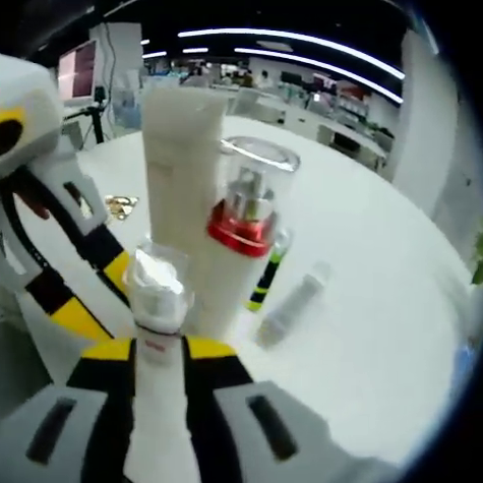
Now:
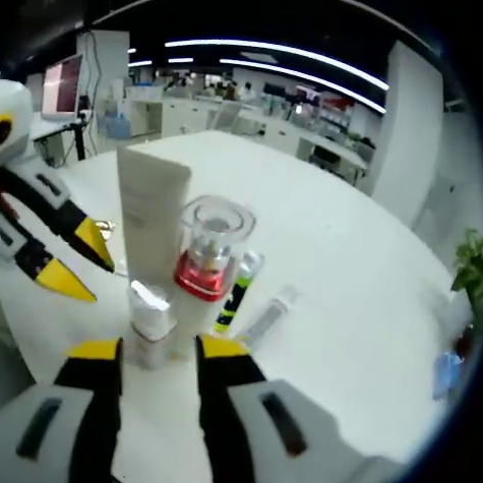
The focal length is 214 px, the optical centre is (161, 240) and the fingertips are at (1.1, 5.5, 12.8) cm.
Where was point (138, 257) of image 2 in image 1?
[165, 212]
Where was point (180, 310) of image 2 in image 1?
[213, 274]
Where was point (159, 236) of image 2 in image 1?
[189, 188]
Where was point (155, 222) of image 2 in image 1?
[185, 170]
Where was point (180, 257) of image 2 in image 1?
[215, 208]
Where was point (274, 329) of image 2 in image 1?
[310, 307]
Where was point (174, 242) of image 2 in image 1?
[207, 195]
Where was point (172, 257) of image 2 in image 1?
[205, 208]
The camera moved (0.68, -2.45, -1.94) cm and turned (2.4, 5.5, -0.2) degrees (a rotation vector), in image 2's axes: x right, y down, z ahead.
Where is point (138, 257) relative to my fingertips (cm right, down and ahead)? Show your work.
In image 1: (165, 212)
Lens distortion: small
Without the rotation = (165, 212) rotated by (-2.4, -5.5, 0.2) degrees = (145, 221)
Disparity in y = 221 - 257 = -36 px
Pixels from centre = 221 - 240 = -19 px
Depth = (focal length * move down - pixels from centre * move ahead) / disparity = (214 * (-2.45) - (-19) * (-1.94)) / (-36) = (-524.3 - 36.86) / (-36) = -561.16 / (-36) = 15.6 cm
Right of the camera = (x - centre x) * depth / focal length = (138 - 161) * 15.6 / 214 = -1.7 cm
Down from the camera = (y - centre y) * depth / focal length = (257 - 240) * 15.6 / 214 = 1.2 cm
From the fingertips = (right, down, depth) - fingertips = (-1.7, 1.2, 15.6) - (1.1, 5.5, 12.8) = (-2.8, -4.3, 2.8) cm
If I closed now, would that point be between the fingertips? no
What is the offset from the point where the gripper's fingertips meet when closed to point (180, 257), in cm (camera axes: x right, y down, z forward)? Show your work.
In image 1: (215, 208)
Lens distortion: small
Without the rotation = (215, 208) rotated by (-2.4, -5.5, 0.2) degrees = (193, 218)
Disparity in y = 218 - 257 = -39 px
Pixels from centre = 218 - 240 = -22 px
Depth = (focal length * move down - pixels from centre * move ahead) / disparity = (214 * (-2.45) - (-22) * (-1.94)) / (-39) = (-524.3 - 42.68) / (-39) = -566.98 / (-39) = 14.5 cm
Right of the camera = (x - centre x) * depth / focal length = (180 - 161) * 14.5 / 214 = 1.3 cm
Down from the camera = (y - centre y) * depth / focal length = (257 - 240) * 14.5 / 214 = 1.2 cm
From the fingertips = (right, down, depth) - fingertips = (1.3, 1.2, 14.5) - (1.1, 5.5, 12.8) = (0.2, -4.3, 1.7) cm
If I closed now, would that point be between the fingertips? no
